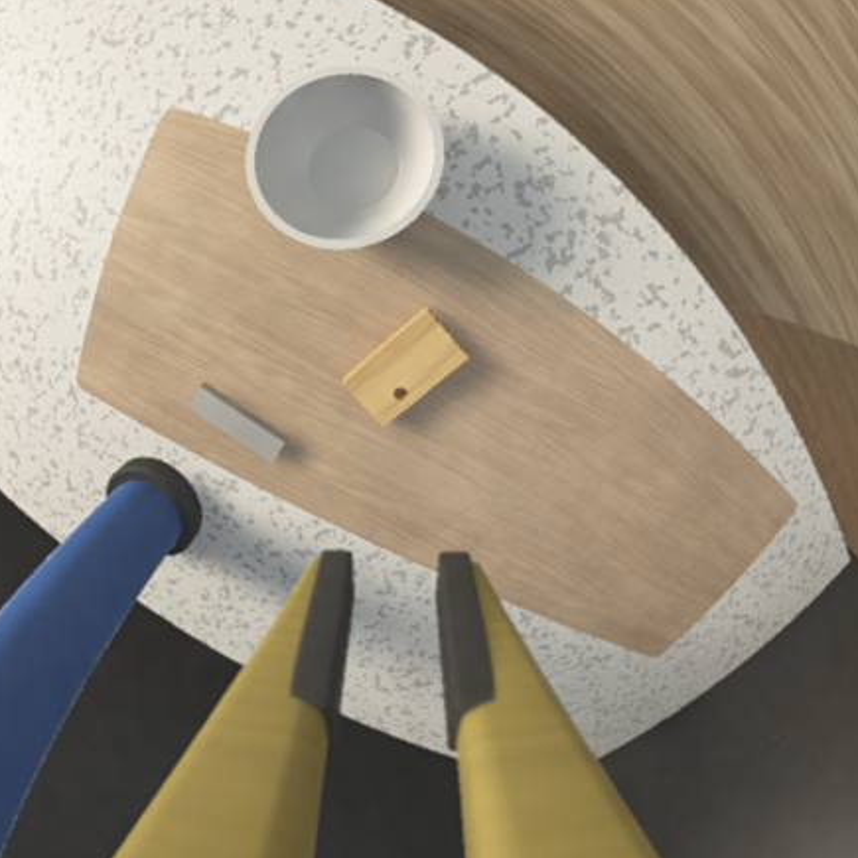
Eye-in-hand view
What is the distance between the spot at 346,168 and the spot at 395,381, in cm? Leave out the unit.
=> 14
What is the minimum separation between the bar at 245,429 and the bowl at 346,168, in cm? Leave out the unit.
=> 13
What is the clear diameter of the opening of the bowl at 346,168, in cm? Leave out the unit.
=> 10
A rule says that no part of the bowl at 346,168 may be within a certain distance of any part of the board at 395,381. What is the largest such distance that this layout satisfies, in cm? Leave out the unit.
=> 5
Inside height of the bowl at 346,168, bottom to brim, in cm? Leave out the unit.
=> 4
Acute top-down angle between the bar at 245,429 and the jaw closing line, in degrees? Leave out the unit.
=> 34
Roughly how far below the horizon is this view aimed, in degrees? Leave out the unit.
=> 68
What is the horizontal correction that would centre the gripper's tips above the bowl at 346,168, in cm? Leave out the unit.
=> 12
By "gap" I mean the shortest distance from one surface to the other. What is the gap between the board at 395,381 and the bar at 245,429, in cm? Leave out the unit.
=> 6
